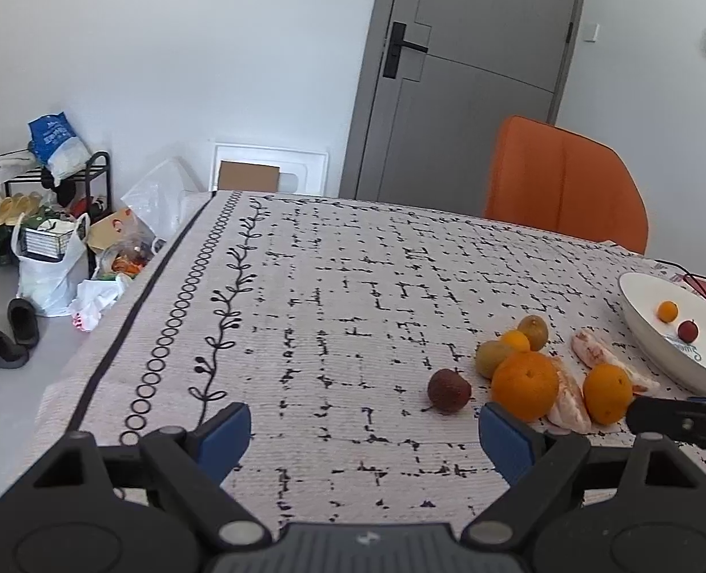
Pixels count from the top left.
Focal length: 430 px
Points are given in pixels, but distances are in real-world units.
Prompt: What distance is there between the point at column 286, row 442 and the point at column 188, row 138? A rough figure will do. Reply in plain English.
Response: The actual distance between the point at column 286, row 442 and the point at column 188, row 138 is close to 5 feet.

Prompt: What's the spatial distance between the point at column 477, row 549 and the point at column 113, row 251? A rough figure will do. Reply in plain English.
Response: A straight line from the point at column 477, row 549 to the point at column 113, row 251 would be 6 feet long.

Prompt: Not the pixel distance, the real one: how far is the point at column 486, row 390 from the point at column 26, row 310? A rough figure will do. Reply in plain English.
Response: The vector from the point at column 486, row 390 to the point at column 26, row 310 has a length of 5 feet.

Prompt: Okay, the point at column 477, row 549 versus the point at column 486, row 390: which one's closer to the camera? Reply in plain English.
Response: Of the point at column 477, row 549 and the point at column 486, row 390, nearest the camera position is the point at column 477, row 549.

